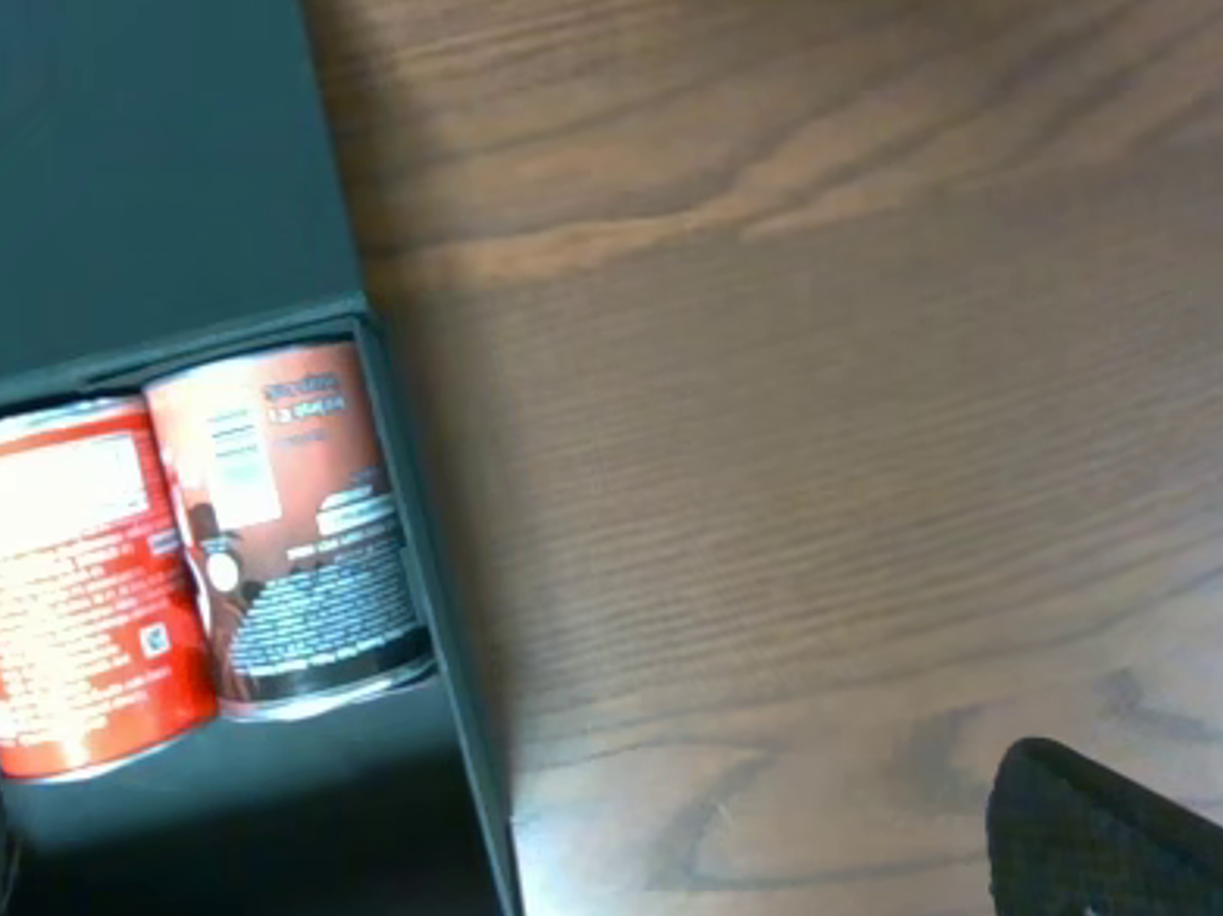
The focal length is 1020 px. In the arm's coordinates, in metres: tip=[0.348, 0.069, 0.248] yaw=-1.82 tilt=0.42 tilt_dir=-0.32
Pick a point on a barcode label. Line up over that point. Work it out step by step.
Barcode label: pixel (245, 473)
Spot straight below the gripper: (461, 545)
Offset right in the image: about -0.060 m
Offset up in the image: about 0.026 m
Image right, in the arm's axes = (cos(yaw), sin(yaw)) = (cos(-1.82), sin(-1.82)) = (-0.247, -0.969)
Image up, in the arm's axes = (-sin(yaw), cos(yaw)) = (0.969, -0.247)
Move = offset right * image right + offset up * image up = -0.060 * (-0.247, -0.969) + 0.026 * (0.969, -0.247) = (0.040, 0.052) m
Goal = tip + move = (0.348, 0.069) + (0.040, 0.052) = (0.388, 0.121) m
Distance to move = sqrt(0.040^2 + 0.052^2) = 0.066 m
Lined up before the move (within 0.02 m)? 0.066 >= 0.02, so no
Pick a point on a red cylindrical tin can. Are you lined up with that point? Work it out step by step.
Red cylindrical tin can: pixel (42, 483)
Spot straight below the gripper: (461, 545)
Offset right in the image: about -0.116 m
Offset up in the image: about 0.023 m
Image right, in the arm's axes = (cos(yaw), sin(yaw)) = (cos(-1.82), sin(-1.82)) = (-0.247, -0.969)
Image up, in the arm's axes = (-sin(yaw), cos(yaw)) = (0.969, -0.247)
Move = offset right * image right + offset up * image up = -0.116 * (-0.247, -0.969) + 0.023 * (0.969, -0.247) = (0.051, 0.107) m
Goal = tip + move = (0.348, 0.069) + (0.051, 0.107) = (0.399, 0.176) m
Distance to move = sqrt(0.051^2 + 0.107^2) = 0.119 m
Lined up (within 0.02 m)? 0.119 >= 0.02, so no
